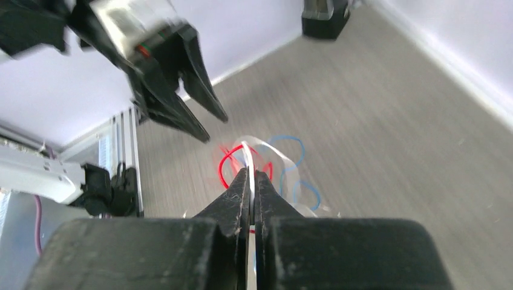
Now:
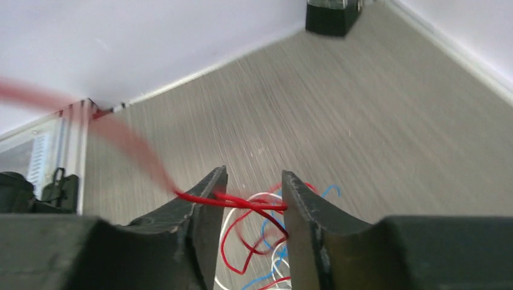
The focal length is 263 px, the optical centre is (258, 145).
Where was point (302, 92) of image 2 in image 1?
[300, 89]
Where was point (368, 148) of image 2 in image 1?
[350, 132]
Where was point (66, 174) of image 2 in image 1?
[126, 167]
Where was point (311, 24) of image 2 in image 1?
[306, 30]
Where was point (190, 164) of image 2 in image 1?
[216, 153]
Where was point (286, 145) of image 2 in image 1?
[287, 134]
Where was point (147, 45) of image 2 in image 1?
hidden
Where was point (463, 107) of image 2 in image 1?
[426, 94]
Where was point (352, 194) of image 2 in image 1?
[336, 168]
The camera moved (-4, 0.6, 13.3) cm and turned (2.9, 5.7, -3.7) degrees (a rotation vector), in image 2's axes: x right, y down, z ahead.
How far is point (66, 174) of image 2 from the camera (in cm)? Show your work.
In image 1: (126, 167)
Lens distortion: small
With the camera's turn undone = (126, 167) rotated by (-2.9, -5.7, 3.7) degrees = (89, 172)
Shift in x = 89 - 66 = 23 px
Pixels from centre = 89 - 258 = -169 px
Depth = (focal length × move right - pixels from centre × move ahead) / shift = (263 × (-4) - (-169) × 13.3) / 23 = (-1052 - (-2247.7)) / 23 = 1195.7 / 23 = 52.0 cm
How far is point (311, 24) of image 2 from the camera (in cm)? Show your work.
In image 1: (306, 30)
Lens distortion: small
With the camera's turn undone = (306, 30) rotated by (-2.9, -5.7, 3.7) degrees = (285, 49)
Shift in x = 285 - 311 = -26 px
Pixels from centre = 285 - 258 = 27 px
Depth = (focal length × move right - pixels from centre × move ahead) / shift = (263 × (-4) - 27 × 13.3) / (-26) = (-1052 - 359.1) / (-26) = -1411.1 / (-26) = 54.3 cm
